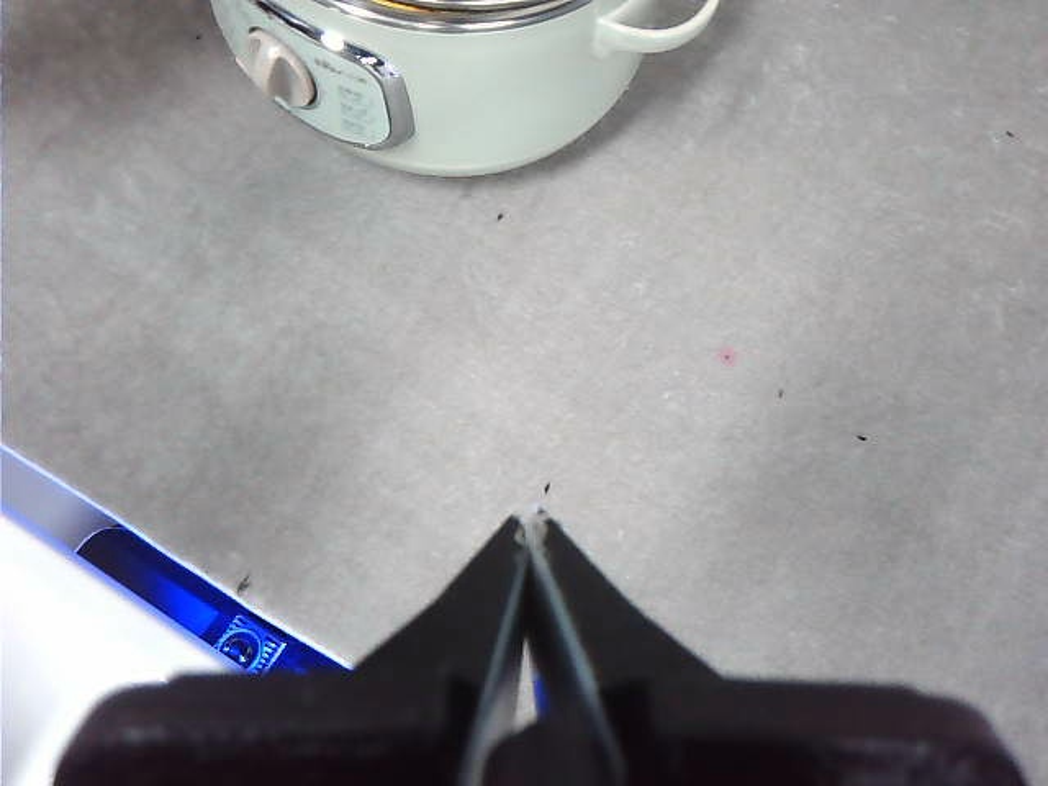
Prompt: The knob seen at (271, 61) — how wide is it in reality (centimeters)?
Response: 2.4 centimeters

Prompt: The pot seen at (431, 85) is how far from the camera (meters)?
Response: 0.347 meters

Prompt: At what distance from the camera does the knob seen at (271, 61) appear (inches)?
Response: 13.5 inches

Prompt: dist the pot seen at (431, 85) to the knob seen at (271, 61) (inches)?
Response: 2.9 inches

